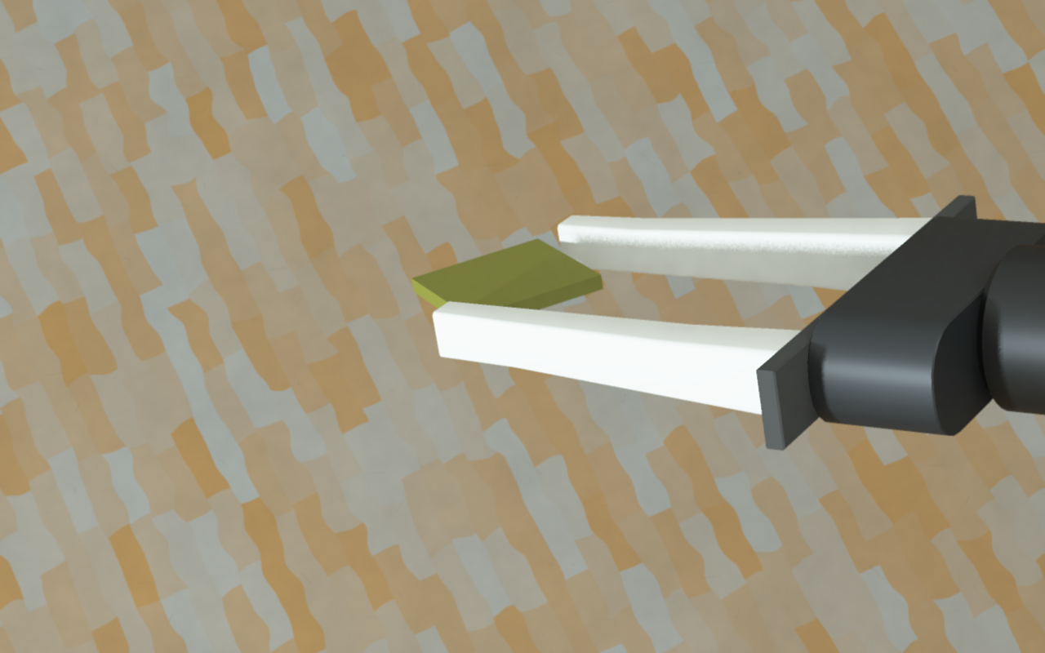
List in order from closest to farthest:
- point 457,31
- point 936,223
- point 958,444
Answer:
point 936,223
point 958,444
point 457,31

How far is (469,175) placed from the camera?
80.99 inches

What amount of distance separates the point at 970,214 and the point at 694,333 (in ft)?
0.361

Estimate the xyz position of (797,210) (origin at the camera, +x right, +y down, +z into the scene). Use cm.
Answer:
(19.6, -8.3, 202.1)

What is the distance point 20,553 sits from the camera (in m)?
1.985

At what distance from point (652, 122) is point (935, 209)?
21.4 cm

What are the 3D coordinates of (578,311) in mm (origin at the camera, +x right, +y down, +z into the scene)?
(40, -11, 2009)

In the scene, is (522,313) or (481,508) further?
(481,508)

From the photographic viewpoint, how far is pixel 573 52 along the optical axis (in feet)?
6.841

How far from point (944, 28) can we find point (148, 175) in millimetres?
591

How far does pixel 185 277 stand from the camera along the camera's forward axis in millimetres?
2051

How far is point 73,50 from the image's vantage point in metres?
2.129

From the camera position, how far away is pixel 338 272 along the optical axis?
2040mm

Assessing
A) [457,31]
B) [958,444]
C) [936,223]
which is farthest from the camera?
[457,31]

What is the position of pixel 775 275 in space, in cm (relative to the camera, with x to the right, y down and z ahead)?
(7.8, -1.6, 87.4)

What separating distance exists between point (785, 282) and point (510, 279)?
0.281 feet

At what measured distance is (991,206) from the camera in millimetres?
2006

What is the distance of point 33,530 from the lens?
1.991m

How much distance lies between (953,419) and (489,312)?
151 mm

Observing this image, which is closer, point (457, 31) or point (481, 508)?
point (481, 508)

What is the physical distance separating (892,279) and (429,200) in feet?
4.165

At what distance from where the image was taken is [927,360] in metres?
0.759
